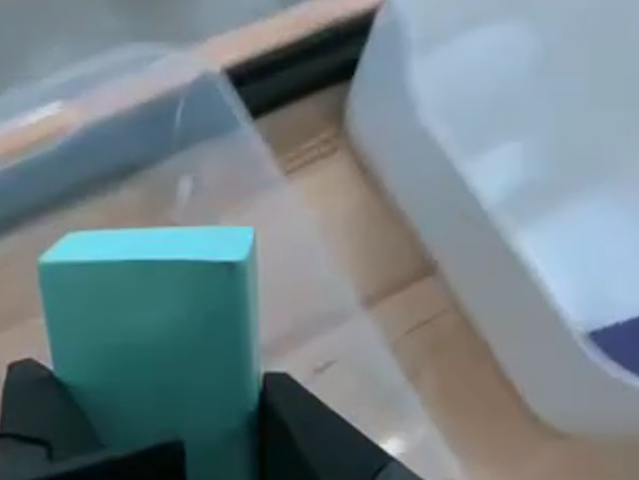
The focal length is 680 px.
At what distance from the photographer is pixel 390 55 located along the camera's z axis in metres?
0.260

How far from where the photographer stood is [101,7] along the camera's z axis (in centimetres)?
106.1

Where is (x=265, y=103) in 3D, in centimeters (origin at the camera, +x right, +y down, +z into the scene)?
(-2.5, -5.9, 30.2)

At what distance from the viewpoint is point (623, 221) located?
33.6 centimetres

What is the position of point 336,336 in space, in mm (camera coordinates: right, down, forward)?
(6, 39, 279)

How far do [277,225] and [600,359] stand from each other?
128 mm

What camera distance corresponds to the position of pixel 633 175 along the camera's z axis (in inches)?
13.65

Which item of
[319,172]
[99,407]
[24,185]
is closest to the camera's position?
[99,407]

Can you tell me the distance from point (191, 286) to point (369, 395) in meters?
0.199

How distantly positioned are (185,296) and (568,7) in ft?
1.040

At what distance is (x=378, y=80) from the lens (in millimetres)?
276

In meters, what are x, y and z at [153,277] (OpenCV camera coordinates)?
(-0.022, 0.005, 0.086)

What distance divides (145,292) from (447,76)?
10.85 inches

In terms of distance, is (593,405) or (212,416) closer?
(212,416)

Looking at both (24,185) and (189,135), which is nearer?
(24,185)

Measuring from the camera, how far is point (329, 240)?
0.294 m

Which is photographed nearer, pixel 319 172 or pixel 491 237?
pixel 491 237

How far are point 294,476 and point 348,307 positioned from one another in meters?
0.204

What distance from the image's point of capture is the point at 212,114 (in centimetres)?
27.4

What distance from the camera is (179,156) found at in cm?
28.2

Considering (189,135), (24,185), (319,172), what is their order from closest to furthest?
1. (24,185)
2. (189,135)
3. (319,172)

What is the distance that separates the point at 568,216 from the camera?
0.328m

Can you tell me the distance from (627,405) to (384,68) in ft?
0.473
